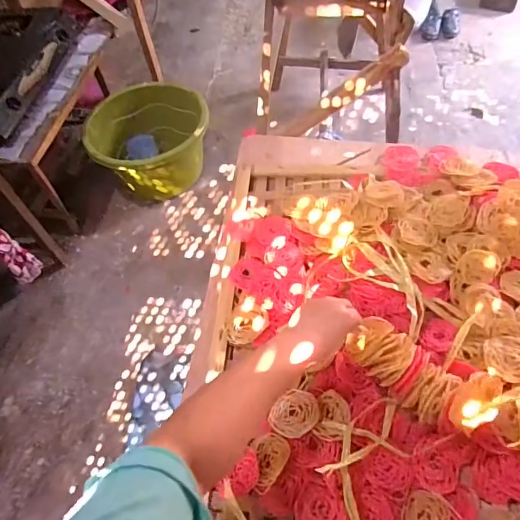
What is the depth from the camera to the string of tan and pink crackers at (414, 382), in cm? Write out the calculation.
Edges: (353, 331), (491, 402)
True span across the line of sight ≈ 19.3 cm
Apparent span = √((491 - 353)² + (402 - 331)²) = 155 px
Focal length ≈ 430 px
Distance from the camera = focal length · true span / apparent span = 430 · 19.3 / 155 = 53.5 cm
